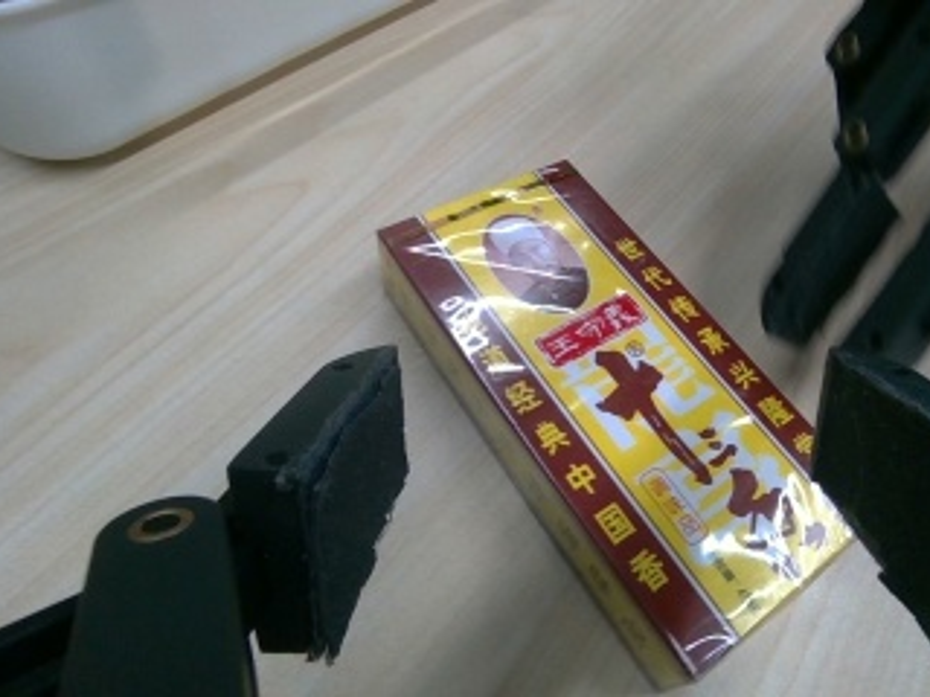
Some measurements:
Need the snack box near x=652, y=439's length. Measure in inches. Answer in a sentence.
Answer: I'd say 4.7 inches.
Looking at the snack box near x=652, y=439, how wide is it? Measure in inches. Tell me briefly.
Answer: Roughly 2.4 inches.
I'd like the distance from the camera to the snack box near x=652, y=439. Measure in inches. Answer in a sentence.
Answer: It's 5.3 inches away.
